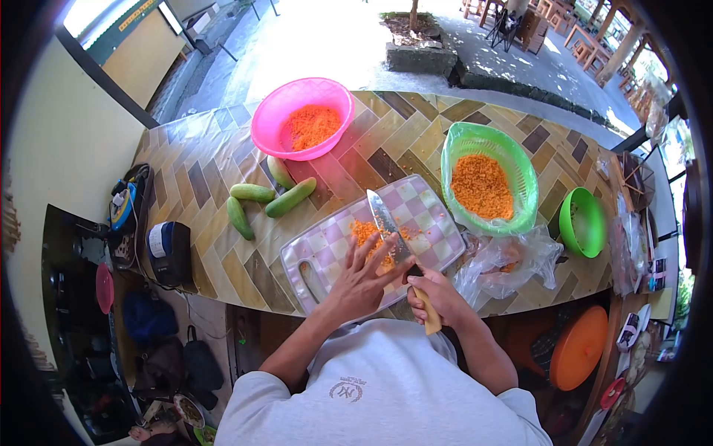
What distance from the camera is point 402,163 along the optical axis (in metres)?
0.520

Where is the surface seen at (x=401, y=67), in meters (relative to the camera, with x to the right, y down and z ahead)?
(0.454, -1.444, 1.833)

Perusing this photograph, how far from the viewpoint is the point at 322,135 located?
0.540 meters

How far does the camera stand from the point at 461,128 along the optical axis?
1.300 ft

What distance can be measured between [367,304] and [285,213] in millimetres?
270

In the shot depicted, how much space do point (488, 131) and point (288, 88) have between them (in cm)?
49.7

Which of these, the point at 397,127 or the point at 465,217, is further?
the point at 397,127

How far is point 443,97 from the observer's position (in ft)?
1.867

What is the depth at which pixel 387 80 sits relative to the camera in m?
1.885

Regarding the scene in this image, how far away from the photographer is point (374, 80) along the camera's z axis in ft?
6.215

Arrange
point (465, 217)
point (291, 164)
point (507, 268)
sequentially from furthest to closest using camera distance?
point (291, 164)
point (507, 268)
point (465, 217)

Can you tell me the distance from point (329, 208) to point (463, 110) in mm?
478

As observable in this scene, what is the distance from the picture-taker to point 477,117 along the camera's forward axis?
0.548 meters

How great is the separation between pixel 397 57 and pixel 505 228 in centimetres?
200.8

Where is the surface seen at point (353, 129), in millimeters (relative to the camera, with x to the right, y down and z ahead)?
(-2, -222, 554)

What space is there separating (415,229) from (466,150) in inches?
8.67

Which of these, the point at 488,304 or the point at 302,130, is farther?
the point at 302,130

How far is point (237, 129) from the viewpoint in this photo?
1.933 ft

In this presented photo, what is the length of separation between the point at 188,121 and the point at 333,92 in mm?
579

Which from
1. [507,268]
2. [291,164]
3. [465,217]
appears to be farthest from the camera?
[291,164]

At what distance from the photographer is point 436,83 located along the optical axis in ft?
6.179

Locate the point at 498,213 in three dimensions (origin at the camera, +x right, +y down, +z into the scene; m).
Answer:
(0.299, -0.007, 0.408)

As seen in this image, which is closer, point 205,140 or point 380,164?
point 380,164
